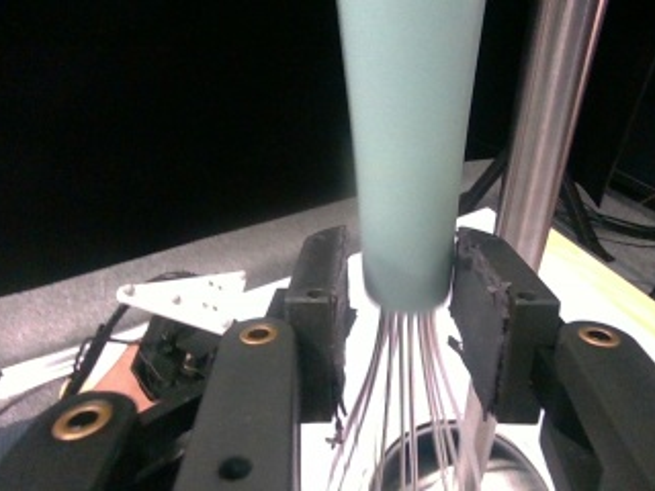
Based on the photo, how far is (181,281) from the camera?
0.998 feet

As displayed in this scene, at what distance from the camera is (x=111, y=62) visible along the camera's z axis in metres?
0.973

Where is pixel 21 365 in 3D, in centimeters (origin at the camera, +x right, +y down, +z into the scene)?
(-81.3, 31.9, 123.8)

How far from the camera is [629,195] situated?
1512 mm

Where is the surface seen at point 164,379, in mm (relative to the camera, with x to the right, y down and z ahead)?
(-110, 91, 311)

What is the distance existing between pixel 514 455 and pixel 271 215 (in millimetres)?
1123

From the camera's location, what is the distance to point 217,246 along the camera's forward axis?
4.568ft

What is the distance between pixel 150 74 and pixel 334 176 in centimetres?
57.3

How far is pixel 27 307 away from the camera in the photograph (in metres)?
1.385

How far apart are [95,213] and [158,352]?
100.5cm

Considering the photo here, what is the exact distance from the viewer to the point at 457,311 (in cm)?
9.6

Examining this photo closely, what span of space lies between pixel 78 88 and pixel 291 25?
0.488 m

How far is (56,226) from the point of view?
1.167m

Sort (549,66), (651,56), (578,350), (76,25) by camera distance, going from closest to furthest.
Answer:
(578,350), (549,66), (76,25), (651,56)

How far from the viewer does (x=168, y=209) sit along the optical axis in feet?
4.100

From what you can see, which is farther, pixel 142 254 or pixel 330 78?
pixel 142 254

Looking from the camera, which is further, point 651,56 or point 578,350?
point 651,56

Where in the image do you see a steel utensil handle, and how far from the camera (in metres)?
[412, 162], 0.079 metres
